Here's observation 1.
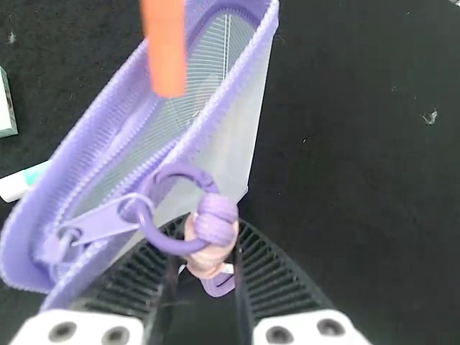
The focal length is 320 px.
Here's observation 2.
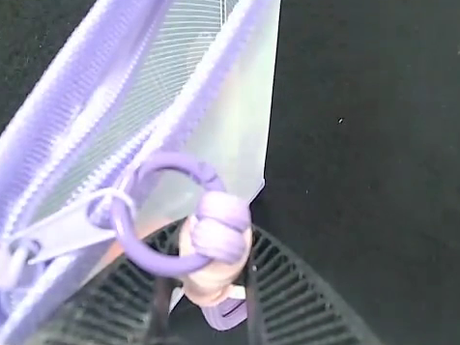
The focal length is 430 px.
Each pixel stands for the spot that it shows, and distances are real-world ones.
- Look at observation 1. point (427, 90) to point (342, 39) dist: 4.7 in
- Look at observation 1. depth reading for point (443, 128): 15.1 in
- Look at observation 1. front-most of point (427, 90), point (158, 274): Point (158, 274)
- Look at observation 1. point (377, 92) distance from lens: 14.9 in
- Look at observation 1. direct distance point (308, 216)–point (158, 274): 9.9 in
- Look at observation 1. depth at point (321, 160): 13.6 in
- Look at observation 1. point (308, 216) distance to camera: 12.9 in
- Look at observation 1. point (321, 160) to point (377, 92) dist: 4.4 in
